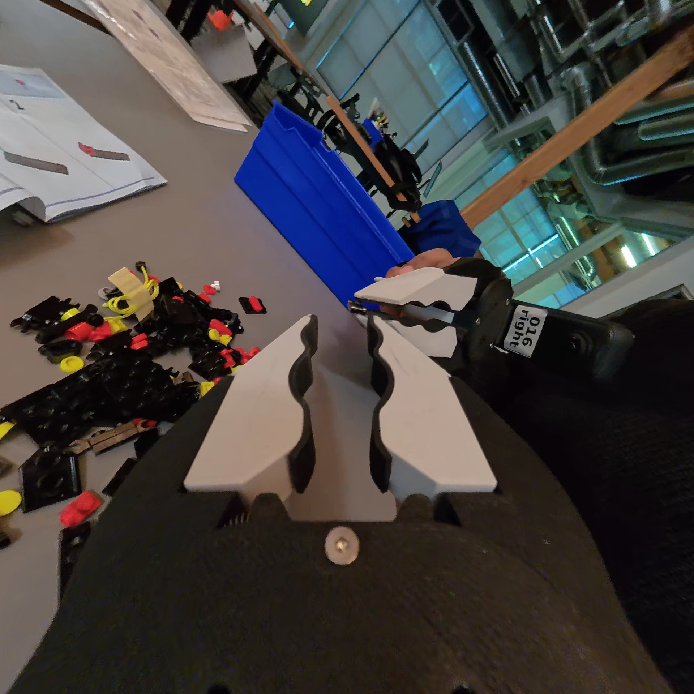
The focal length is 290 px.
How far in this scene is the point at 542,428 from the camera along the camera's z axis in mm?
280

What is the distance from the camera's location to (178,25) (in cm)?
217.2

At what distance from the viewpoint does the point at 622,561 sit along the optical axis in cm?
18.6

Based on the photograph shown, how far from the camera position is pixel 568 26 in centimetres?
300.4

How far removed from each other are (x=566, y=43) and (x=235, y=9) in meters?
3.338

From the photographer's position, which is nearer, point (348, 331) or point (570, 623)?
point (570, 623)

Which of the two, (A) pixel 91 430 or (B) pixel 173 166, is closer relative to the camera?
(A) pixel 91 430

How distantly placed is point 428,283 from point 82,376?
188 millimetres

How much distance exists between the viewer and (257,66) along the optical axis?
314.6cm

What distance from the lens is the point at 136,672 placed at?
0.124 feet

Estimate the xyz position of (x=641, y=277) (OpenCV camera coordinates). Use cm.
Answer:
(235.7, -55.9, 232.8)

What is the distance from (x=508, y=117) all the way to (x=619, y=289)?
12.350ft

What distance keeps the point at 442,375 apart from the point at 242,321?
194 mm

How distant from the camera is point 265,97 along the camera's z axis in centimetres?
399.0

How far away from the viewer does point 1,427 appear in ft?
0.346

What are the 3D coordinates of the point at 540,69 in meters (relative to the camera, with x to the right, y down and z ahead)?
(2.441, -3.488, 3.666)

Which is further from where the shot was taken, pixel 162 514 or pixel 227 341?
pixel 227 341
